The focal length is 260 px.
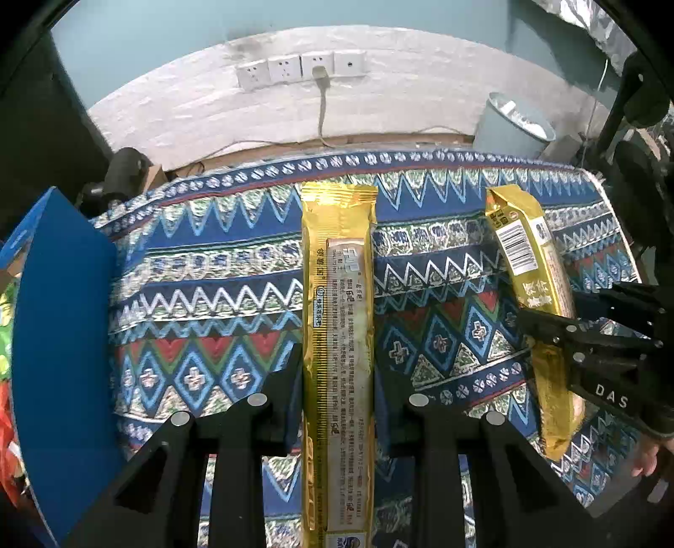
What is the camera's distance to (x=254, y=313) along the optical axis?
174 millimetres

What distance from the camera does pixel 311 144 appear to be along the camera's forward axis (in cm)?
74.7

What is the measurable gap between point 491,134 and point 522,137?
10.2cm

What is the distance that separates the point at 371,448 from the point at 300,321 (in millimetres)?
103

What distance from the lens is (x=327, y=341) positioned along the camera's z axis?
0.104 meters

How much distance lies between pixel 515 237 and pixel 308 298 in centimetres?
13.8

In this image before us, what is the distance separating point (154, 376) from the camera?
0.140 metres

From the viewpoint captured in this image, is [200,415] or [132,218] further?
[132,218]

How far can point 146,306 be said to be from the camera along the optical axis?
0.515 ft

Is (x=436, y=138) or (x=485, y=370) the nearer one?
(x=485, y=370)

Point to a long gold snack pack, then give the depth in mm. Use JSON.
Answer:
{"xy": [337, 316], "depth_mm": 107}

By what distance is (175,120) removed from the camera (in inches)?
21.36

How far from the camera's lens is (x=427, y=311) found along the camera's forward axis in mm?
185

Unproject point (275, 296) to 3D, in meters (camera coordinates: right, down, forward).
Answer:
(-0.043, 0.008, 0.181)

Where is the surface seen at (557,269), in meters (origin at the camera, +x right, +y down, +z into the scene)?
(0.145, -0.010, 0.123)

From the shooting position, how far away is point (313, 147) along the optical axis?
0.750 meters

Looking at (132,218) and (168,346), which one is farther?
(132,218)

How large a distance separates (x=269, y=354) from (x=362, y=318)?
0.086 metres
